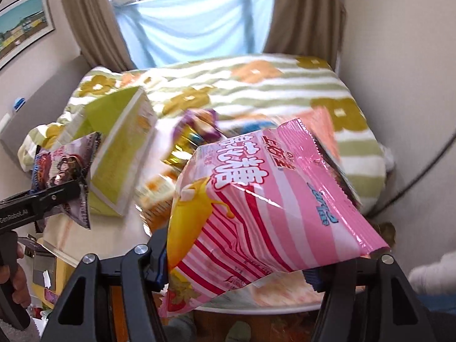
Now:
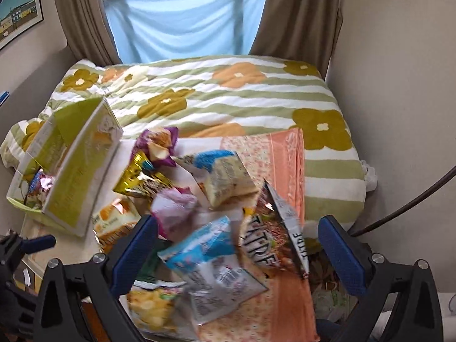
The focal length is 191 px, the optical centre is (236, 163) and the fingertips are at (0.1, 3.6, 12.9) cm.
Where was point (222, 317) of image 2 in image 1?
[278, 277]
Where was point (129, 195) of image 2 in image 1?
[178, 166]
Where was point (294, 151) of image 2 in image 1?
[323, 125]
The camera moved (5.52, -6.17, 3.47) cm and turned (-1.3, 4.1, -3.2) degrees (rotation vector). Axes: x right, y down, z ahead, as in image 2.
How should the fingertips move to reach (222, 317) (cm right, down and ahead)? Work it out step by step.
Same point in image 1: (278, 277)
Lens distortion: too large to triangulate
Depth ≈ 20.7 cm
Right of the camera ≈ -2.1 cm
Down from the camera ≈ 22.2 cm
Offset = (right, down, depth) − fingertips = (-2.1, 22.2, 20.7) − (0.1, 3.6, 12.9) = (-2.2, 18.6, 7.8) cm
Between the fingers? no
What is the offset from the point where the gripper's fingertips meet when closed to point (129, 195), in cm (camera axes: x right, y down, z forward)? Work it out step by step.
Same point in image 1: (178, 166)
Lens distortion: too large to triangulate
Depth ≈ 27.0 cm
Right of the camera ≈ -17.3 cm
Down from the camera ≈ 5.1 cm
Offset = (right, down, depth) − fingertips = (-17.3, 5.1, 27.0) − (0.1, 3.6, 12.9) = (-17.4, 1.5, 14.1) cm
Between the fingers? no
